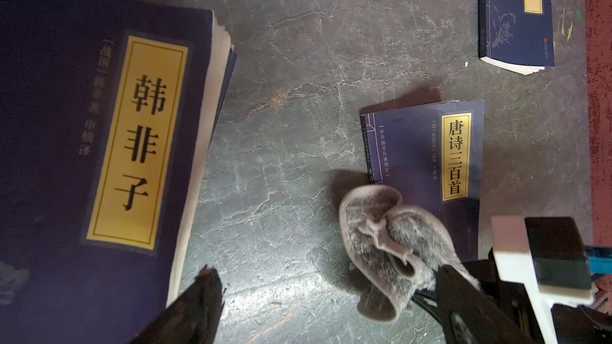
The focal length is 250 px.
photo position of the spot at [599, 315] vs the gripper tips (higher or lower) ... lower
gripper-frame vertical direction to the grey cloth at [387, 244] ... down
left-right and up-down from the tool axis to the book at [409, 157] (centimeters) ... right: 8.7 and down: 4.6
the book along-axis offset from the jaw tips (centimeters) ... 16.5
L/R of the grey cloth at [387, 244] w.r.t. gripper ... right
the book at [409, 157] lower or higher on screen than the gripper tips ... higher
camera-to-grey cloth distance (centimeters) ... 20.0
